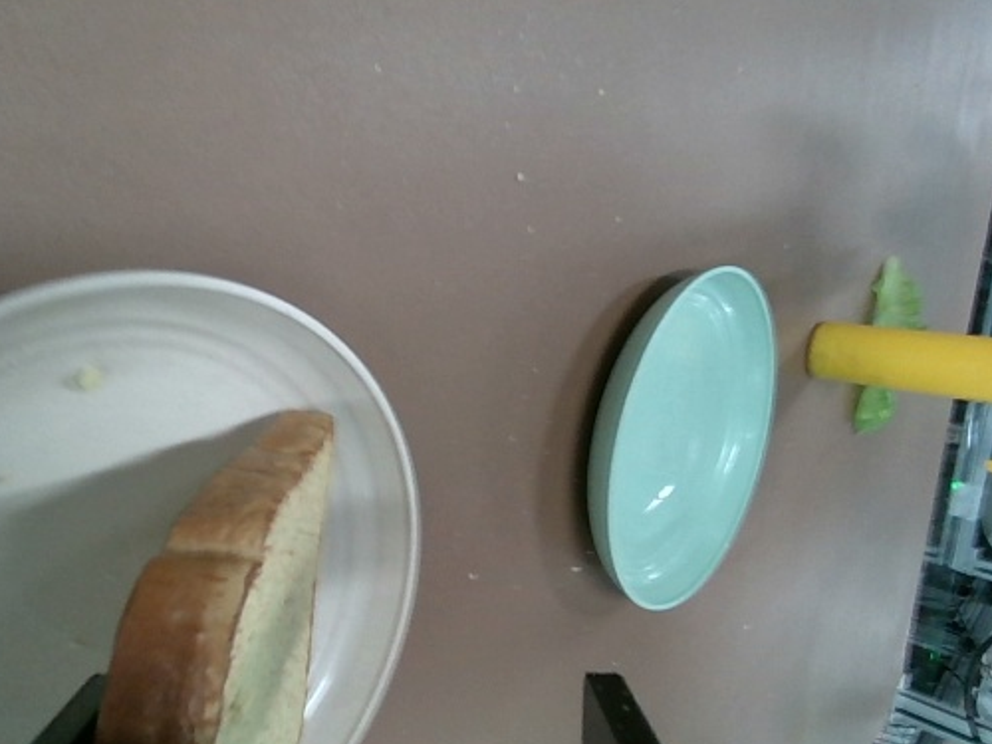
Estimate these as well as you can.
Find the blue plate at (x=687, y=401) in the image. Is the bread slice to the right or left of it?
left
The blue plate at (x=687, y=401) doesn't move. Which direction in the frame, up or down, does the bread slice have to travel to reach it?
up
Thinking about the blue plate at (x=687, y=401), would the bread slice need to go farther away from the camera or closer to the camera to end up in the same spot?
farther
